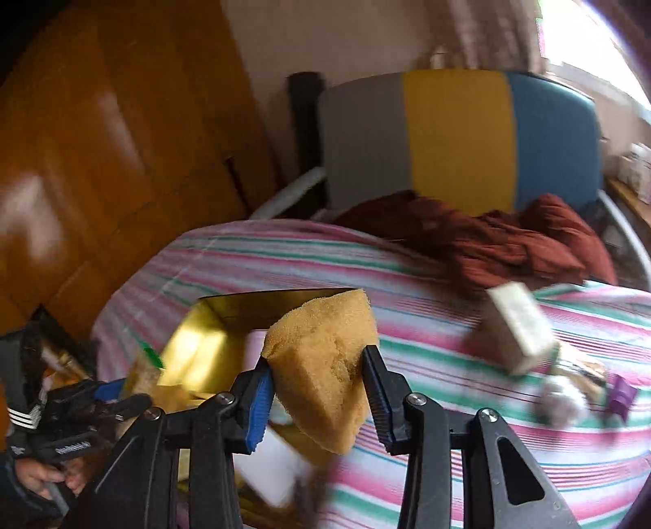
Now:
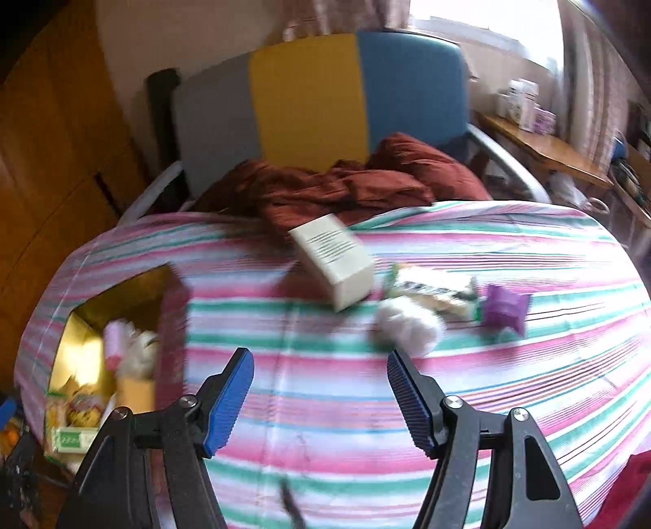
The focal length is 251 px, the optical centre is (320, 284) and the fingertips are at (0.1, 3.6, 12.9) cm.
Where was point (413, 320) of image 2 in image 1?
[570, 400]
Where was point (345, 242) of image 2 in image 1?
[534, 316]
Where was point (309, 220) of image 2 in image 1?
[500, 282]
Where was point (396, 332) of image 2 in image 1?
[553, 407]
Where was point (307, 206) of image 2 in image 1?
[492, 264]
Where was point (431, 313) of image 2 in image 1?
[581, 396]
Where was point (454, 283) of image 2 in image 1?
[593, 368]
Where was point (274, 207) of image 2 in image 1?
[464, 257]
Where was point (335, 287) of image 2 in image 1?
[525, 358]
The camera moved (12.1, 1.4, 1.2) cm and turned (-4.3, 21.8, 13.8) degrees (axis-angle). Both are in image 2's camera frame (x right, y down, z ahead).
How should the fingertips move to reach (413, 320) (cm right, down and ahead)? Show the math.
Match in image 1: (570, 400)
Lens distortion: too large to triangulate
Depth: about 21.6 cm
Right of the camera: about 8.5 cm
Down from the camera: about 3.3 cm
From the fingertips = (right, down, depth) - fingertips = (8.5, 3.3, 21.6) - (0.1, 3.6, 12.9) = (8.4, -0.3, 8.7) cm
Between the fingers? no
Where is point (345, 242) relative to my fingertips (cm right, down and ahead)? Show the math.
Match in image 1: (534, 316)
Lens distortion: too large to triangulate
Depth: about 26.2 cm
Right of the camera = (x - centre x) * depth / focal length = (345 - 320) * 26.2 / 251 = 2.6 cm
Down from the camera = (y - centre y) * depth / focal length = (242 - 284) * 26.2 / 251 = -4.4 cm
From the fingertips = (right, down, depth) - fingertips = (2.6, -4.4, 26.2) - (0.1, 3.6, 12.9) = (2.5, -8.0, 13.3) cm
Between the fingers? no
